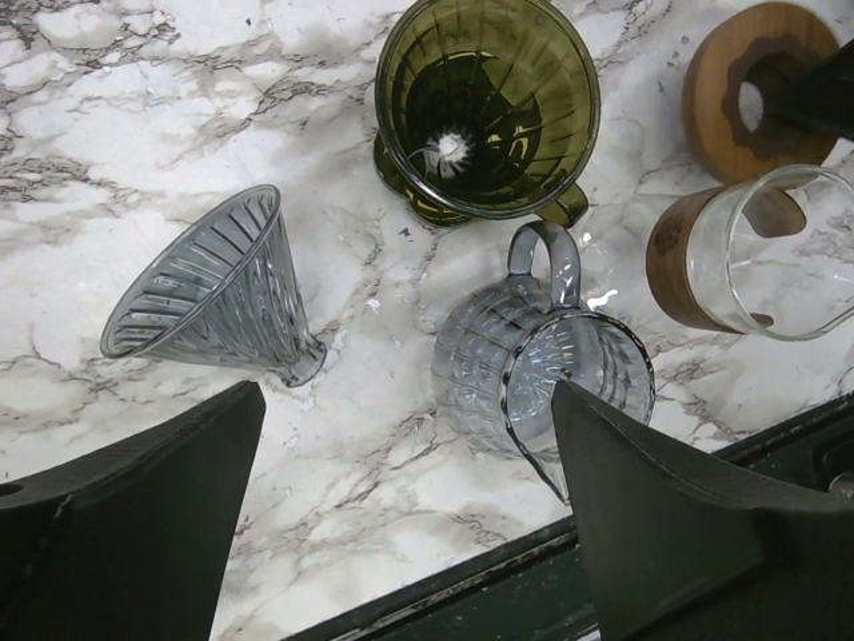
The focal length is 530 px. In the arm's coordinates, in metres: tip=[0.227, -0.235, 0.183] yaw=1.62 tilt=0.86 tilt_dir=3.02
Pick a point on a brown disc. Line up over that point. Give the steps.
Brown disc: pixel (769, 43)
Spot straight below the gripper: (366, 349)
Gap right in the image ≈ 0.218 m
Gap up in the image ≈ 0.171 m
Image right, in the arm's axes = (cos(yaw), sin(yaw)) = (cos(1.62), sin(1.62)) = (-0.049, 0.999)
Image up, in the arm's axes = (-sin(yaw), cos(yaw)) = (-0.999, -0.049)
Move = gap right × image right + gap up × image up = 0.218 × (-0.049, 0.999) + 0.171 × (-0.999, -0.049) = (-0.182, 0.209) m
New position = tip + move = (0.227, -0.235) + (-0.182, 0.209) = (0.045, -0.026) m
Length of the move = √((-0.182)² + 0.209²) = 0.277 m
Lined up already (within 0.02 m)? 0.277 ≥ 0.02, so no
